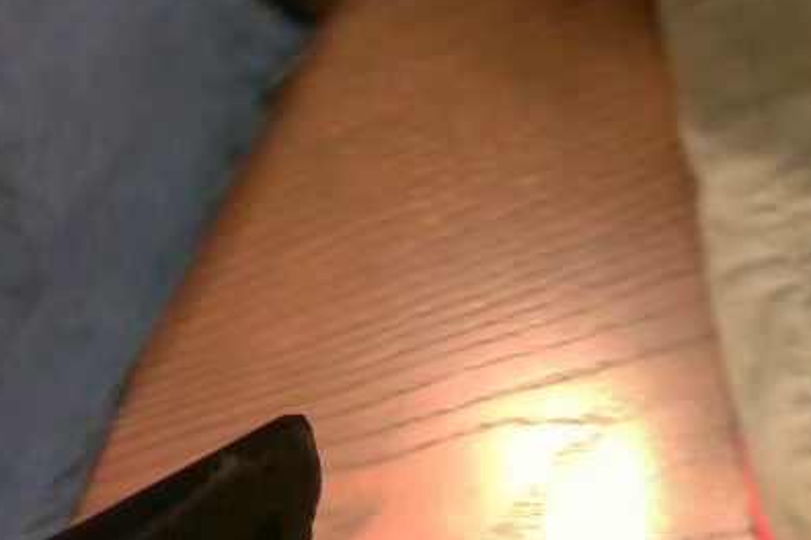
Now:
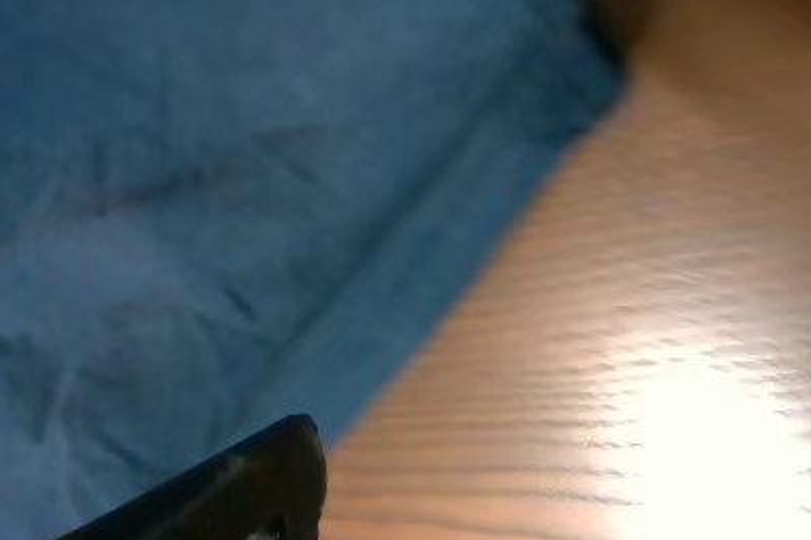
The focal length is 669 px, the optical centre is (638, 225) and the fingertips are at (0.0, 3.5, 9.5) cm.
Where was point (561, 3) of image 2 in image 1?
out of view
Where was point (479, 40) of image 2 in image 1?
[169, 24]
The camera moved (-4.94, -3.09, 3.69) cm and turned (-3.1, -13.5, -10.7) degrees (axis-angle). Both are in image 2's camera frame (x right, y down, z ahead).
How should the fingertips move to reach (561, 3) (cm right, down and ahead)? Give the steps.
Same point in image 1: out of view, so can't triangulate
Estimated depth ≈ 18.5 cm
Right of the camera = (x - centre x) × depth / focal length = (561 - 638) × 18.5 / 669 = -2.1 cm
Down from the camera = (y - centre y) × depth / focal length = (3 - 225) × 18.5 / 669 = -6.1 cm
From the fingertips = (right, down, depth) - fingertips = (-2.1, -6.1, 18.5) - (0.0, 3.5, 9.5) = (-2.1, -9.6, 9.0) cm
Would closing now pinch that exact spot? no
